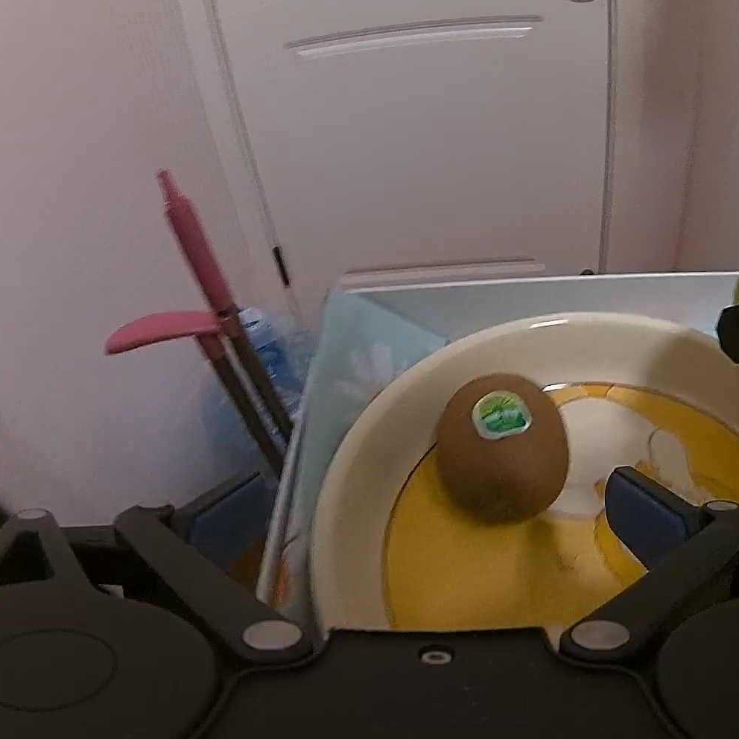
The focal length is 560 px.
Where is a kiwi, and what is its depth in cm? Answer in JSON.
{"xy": [503, 445], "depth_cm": 18.8}
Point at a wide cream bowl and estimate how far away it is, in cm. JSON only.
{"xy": [678, 361], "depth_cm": 23.3}
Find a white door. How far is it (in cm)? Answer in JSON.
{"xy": [415, 79], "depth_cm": 100.4}
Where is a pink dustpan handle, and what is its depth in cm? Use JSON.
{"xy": [205, 273], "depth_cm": 37.4}
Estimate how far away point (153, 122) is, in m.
0.830
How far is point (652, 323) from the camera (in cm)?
23.7
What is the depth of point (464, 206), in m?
1.200
